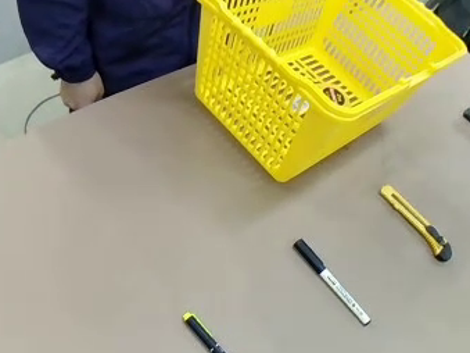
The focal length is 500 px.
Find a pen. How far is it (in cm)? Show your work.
Pixel: (302, 248)
Opposite edges: (296, 241), (368, 322)
Size in pixels = √((368 − 296)² + (322 − 241)²) = 108 px
True size ≈ 13.7 cm
Distance = focal length × true size ÷ size in pixels = 500 × 13.7 ÷ 108 = 63.4 cm
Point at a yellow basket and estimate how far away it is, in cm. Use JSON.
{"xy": [318, 46], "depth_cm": 82.8}
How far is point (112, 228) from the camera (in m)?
0.562
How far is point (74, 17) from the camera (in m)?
0.666
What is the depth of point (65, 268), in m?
0.520
